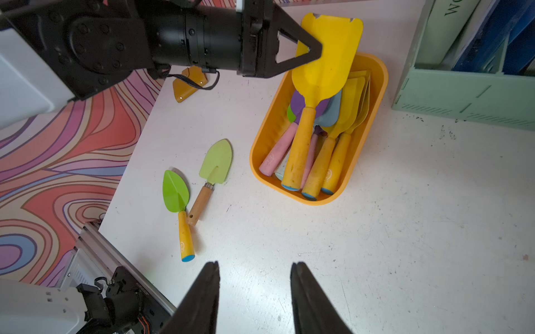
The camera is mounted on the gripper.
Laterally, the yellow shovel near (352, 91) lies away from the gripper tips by sixteen centimetres to the right.
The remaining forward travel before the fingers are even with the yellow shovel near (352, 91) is twenty-eight centimetres.
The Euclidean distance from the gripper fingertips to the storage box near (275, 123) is thirty-one centimetres.
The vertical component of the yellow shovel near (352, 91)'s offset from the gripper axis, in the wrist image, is five centimetres up.
